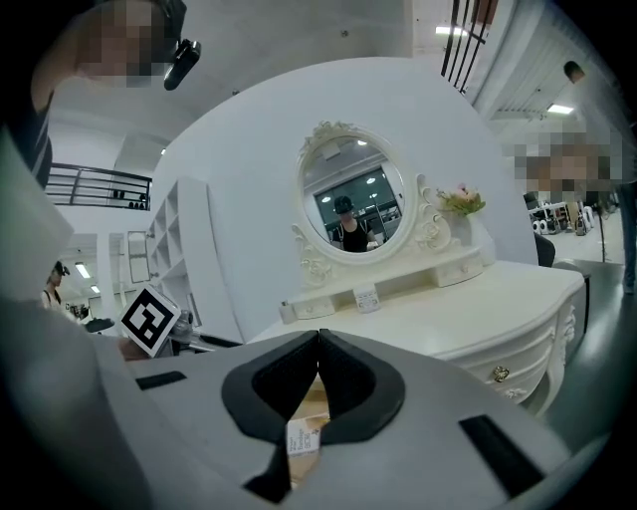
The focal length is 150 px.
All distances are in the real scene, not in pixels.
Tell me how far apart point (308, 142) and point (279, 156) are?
0.661 feet

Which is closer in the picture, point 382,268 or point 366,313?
point 366,313

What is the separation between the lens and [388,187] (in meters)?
0.564

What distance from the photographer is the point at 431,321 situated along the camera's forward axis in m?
0.271

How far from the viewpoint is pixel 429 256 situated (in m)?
0.493

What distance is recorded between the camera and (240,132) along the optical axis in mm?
859

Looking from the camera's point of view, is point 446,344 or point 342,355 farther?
point 446,344

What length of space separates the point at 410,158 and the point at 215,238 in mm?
1260

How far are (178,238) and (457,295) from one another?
1.573 metres

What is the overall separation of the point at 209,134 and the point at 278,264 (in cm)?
152.1

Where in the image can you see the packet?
(301, 437)

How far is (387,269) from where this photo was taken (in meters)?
0.555

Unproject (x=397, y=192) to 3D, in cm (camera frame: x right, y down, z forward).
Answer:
(32.3, -26.2, 55.1)

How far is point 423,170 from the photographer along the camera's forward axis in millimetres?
485

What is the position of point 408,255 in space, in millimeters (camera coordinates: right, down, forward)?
(343, -4, 528)

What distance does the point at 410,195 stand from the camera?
1.681 ft

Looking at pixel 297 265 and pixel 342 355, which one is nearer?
pixel 342 355

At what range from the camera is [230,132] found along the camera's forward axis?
2.971ft
